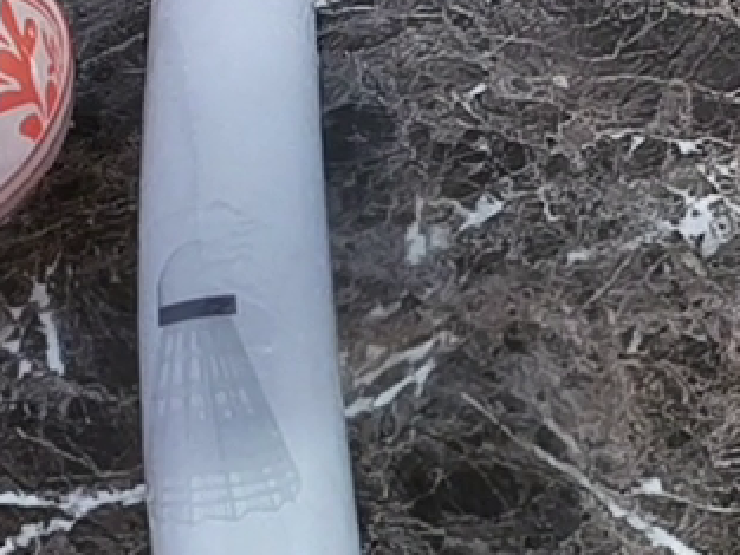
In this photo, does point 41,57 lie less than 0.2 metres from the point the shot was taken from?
No

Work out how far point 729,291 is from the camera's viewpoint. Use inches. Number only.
11.9

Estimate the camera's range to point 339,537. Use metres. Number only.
0.231

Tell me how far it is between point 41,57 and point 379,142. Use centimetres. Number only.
14.5

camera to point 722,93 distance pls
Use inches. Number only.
13.1

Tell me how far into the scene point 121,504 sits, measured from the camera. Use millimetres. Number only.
283

